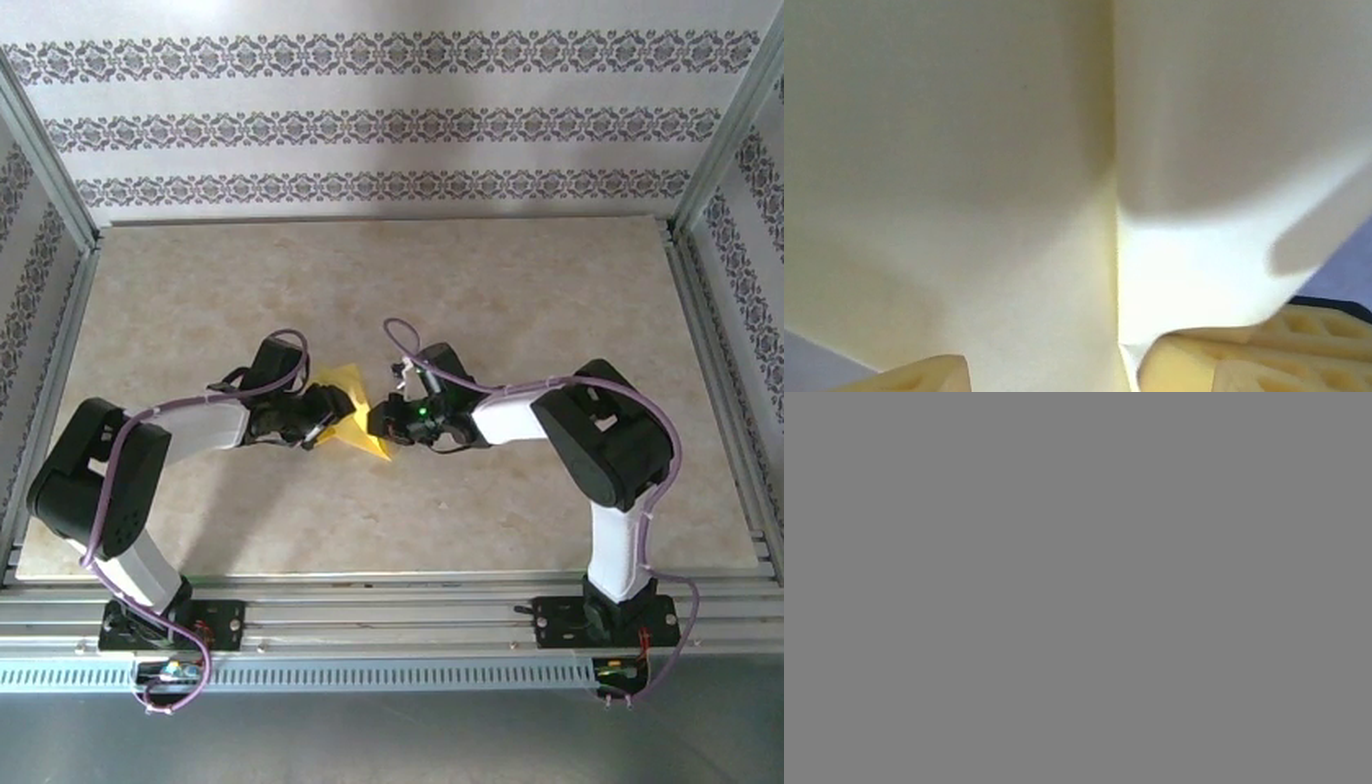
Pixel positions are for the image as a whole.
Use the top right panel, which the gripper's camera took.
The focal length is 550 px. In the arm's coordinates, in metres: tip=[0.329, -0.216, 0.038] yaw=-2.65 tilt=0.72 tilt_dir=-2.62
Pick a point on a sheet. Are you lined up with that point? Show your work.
Sheet: at (958, 125)
Going straight down, the gripper lands at: (1009, 315)
Error right in the picture ≈ -0.007 m
Error up in the picture ≈ 0.042 m
Picture right, in the arm's axes = (cos(yaw), sin(yaw)) = (cos(-2.65), sin(-2.65)) = (-0.882, -0.472)
Picture up, in the arm's axes = (-sin(yaw), cos(yaw)) = (0.472, -0.882)
Move = error right × picture right + error up × picture up = -0.007 × (-0.882, -0.472) + 0.042 × (0.472, -0.882) = (0.026, -0.034) m
Target = tip + move = (0.329, -0.216) + (0.026, -0.034) = (0.355, -0.250) m
Length of the move = √(0.026² + (-0.034)²) = 0.043 m
Lined up (within 0.02 m)? 0.043 ≥ 0.02, so no
